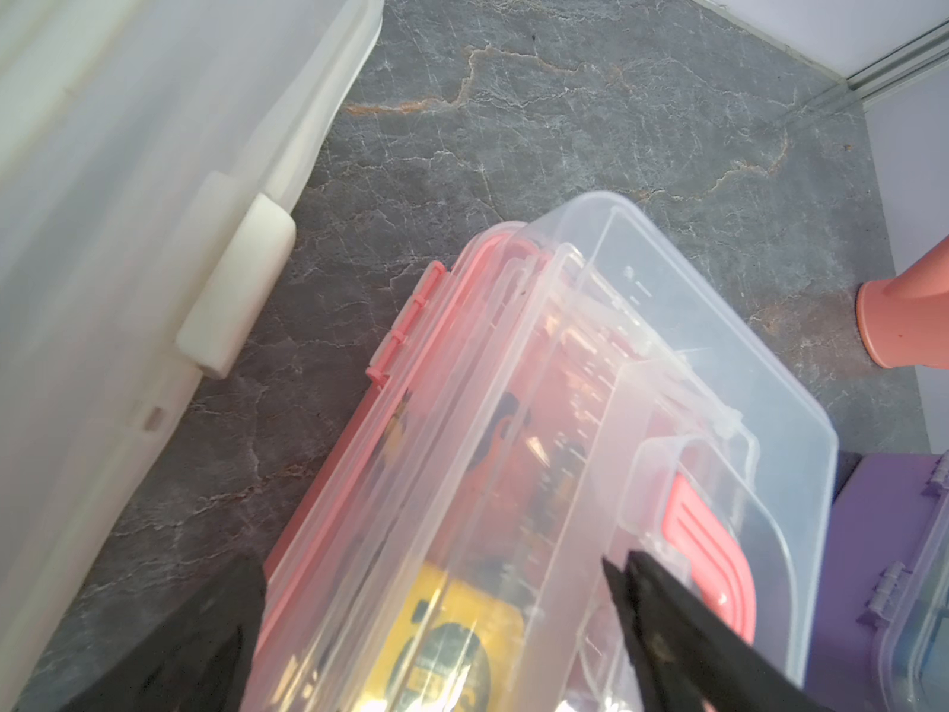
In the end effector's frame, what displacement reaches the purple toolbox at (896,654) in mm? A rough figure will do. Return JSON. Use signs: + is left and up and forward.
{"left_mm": -286, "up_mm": -177, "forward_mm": 77}
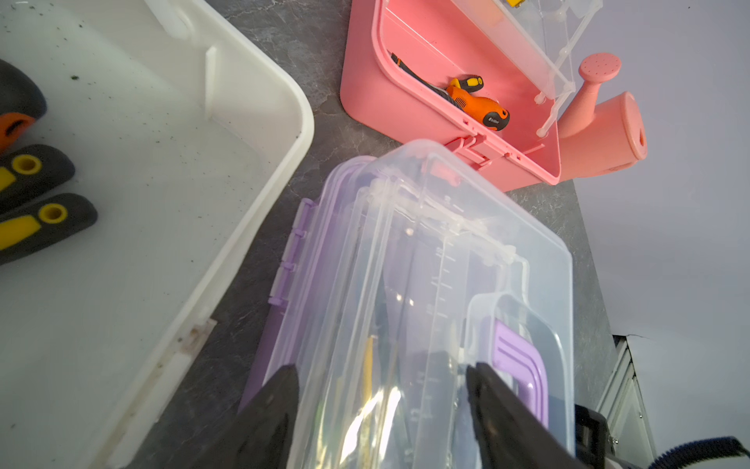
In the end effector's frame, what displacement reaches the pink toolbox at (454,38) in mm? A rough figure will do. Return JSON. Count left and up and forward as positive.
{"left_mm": -91, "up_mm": 138, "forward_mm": 307}
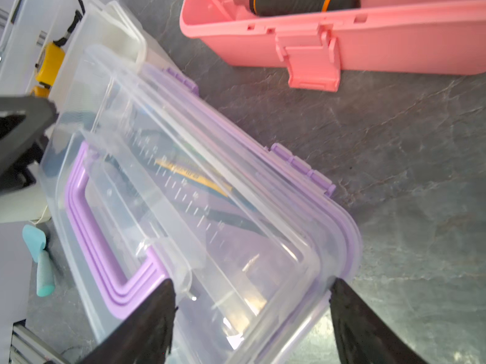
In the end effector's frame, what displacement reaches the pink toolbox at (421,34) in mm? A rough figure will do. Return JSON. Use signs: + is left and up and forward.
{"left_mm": -105, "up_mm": 104, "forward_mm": 90}
